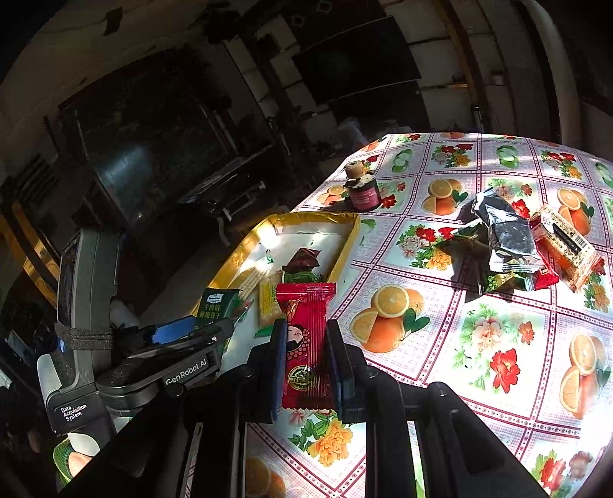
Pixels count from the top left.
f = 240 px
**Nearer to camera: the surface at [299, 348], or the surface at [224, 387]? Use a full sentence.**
Of the surface at [299, 348] and the surface at [224, 387], the camera is closer to the surface at [224, 387].

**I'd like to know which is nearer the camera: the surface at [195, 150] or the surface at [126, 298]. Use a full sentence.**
Comparing the surface at [195, 150] with the surface at [126, 298], the nearer to the camera is the surface at [126, 298].

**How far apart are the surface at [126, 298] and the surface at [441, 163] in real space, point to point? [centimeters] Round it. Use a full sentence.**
The vector from the surface at [126, 298] to the surface at [441, 163] has a length of 311 centimetres.

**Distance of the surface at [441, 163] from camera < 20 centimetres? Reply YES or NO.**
NO

